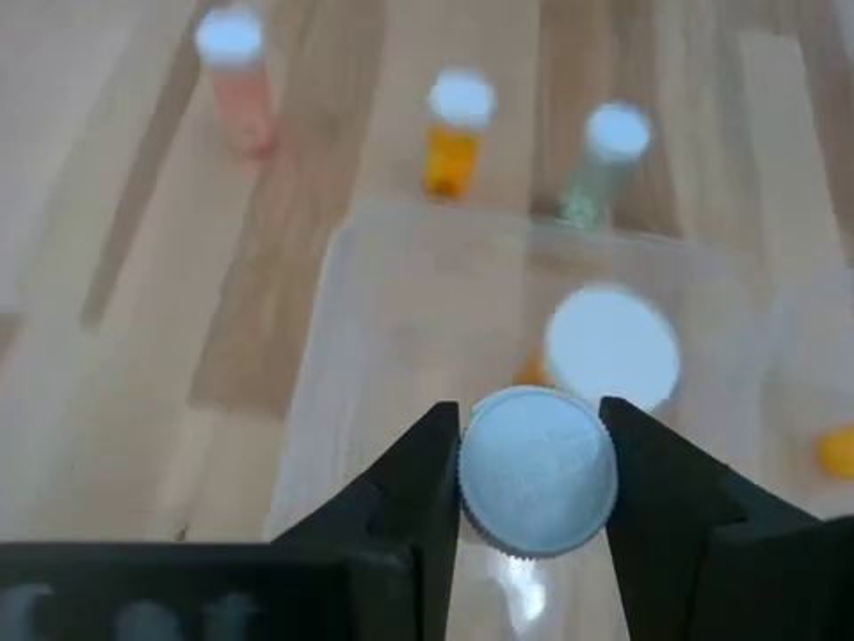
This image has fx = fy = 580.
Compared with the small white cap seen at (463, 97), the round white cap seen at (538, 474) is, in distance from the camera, closer.
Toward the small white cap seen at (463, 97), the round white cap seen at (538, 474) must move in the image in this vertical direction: up.
